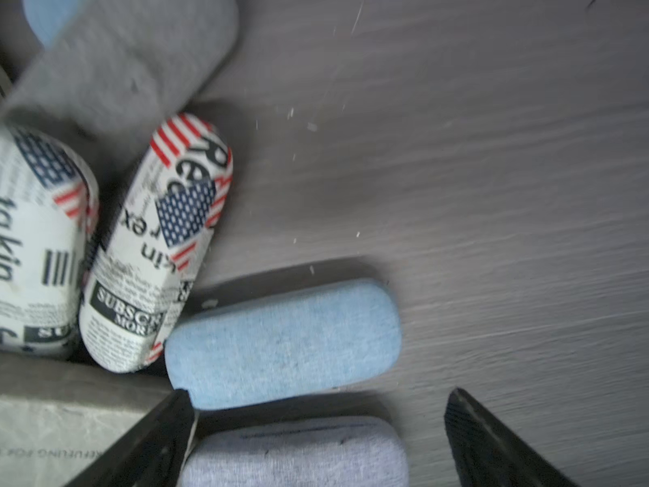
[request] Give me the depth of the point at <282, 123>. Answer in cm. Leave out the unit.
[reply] 20.2
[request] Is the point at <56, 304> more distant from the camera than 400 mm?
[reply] No
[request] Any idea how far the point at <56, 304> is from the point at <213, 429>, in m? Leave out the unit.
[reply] 0.141
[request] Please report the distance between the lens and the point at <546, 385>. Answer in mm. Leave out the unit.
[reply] 210
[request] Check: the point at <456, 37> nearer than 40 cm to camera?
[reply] Yes
